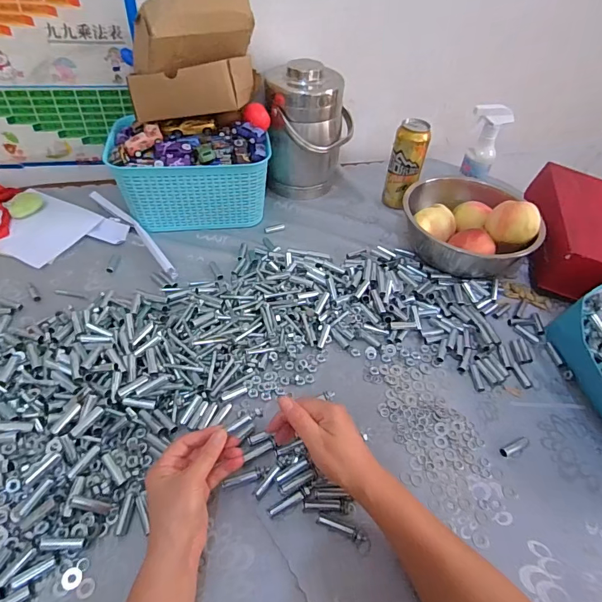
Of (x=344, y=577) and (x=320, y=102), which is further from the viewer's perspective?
(x=320, y=102)

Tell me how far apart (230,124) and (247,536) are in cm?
64.6

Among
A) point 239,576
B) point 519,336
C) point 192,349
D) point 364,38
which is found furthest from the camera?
point 364,38

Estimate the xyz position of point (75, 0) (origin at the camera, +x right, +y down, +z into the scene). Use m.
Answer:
(-0.370, -0.493, 0.653)

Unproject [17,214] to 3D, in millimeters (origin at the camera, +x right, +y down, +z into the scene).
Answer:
(-529, -162, 741)

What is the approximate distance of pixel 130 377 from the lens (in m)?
0.508

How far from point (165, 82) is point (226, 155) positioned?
0.461 feet

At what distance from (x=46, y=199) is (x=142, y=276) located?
11.31 inches

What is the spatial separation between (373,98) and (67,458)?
0.885m

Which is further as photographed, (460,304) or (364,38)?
(364,38)

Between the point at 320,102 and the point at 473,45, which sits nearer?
the point at 320,102

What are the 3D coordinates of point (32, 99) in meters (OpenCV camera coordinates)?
(-0.496, -0.373, 0.736)

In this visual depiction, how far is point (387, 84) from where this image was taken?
89.5 centimetres

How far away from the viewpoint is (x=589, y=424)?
0.528 meters

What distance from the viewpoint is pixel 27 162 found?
80.9 centimetres

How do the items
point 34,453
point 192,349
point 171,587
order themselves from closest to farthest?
point 171,587 → point 34,453 → point 192,349

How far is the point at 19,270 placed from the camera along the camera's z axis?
662 mm

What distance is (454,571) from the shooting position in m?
0.350

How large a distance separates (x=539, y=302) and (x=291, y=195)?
1.697 feet

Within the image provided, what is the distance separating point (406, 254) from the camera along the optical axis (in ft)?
2.375

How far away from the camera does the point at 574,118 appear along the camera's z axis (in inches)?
42.50

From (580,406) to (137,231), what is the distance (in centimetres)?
76.1

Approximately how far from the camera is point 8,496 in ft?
1.357
